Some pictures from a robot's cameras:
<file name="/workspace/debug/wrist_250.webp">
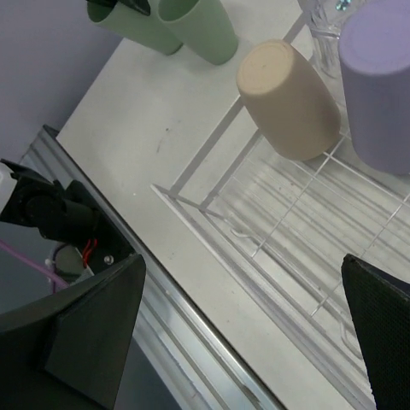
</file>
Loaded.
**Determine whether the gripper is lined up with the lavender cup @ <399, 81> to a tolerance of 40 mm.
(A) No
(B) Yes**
A

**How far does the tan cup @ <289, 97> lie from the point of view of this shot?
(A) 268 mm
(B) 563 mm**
A

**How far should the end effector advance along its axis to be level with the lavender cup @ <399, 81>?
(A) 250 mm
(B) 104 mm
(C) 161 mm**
B

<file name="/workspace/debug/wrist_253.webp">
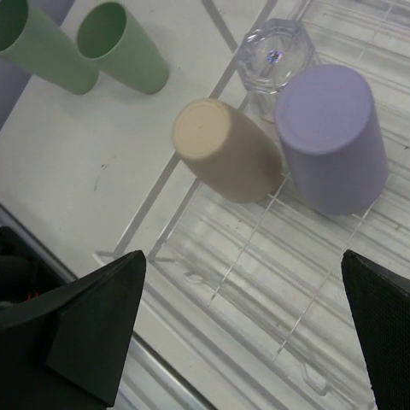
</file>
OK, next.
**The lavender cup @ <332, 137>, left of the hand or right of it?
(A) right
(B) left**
A

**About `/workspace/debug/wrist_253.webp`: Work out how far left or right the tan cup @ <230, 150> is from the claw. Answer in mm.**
Left 10 mm.

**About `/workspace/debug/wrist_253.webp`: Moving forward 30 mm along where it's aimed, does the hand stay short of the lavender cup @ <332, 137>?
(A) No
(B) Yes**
B

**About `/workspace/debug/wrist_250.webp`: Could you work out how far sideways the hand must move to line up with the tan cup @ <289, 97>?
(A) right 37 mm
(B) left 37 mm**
A

